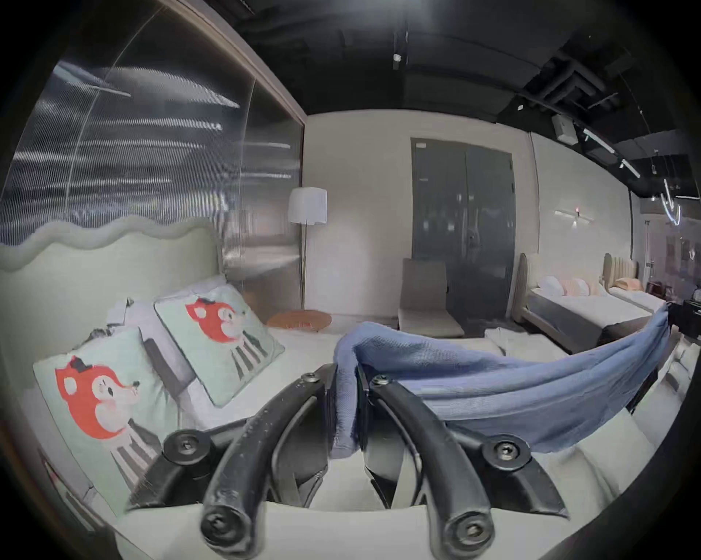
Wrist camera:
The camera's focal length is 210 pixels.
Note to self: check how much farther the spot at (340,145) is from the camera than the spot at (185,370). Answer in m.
About 1.74 m.
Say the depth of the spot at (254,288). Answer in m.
About 1.64 m.
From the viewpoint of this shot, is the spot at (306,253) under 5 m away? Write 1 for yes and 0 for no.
1
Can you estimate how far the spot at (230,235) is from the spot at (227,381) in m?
About 1.09 m.
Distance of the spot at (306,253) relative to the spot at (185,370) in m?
About 2.11 m.
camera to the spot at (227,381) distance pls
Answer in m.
About 0.55 m.
